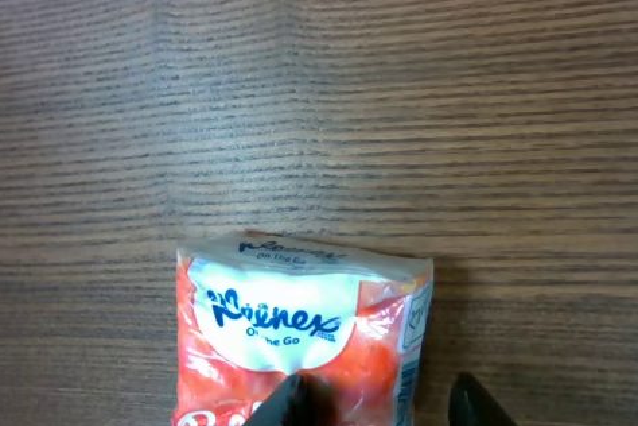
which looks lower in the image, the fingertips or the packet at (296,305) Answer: the fingertips
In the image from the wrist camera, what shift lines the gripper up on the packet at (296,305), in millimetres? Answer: 17 mm left / 21 mm up
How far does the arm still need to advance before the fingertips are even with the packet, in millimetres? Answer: ~5 mm
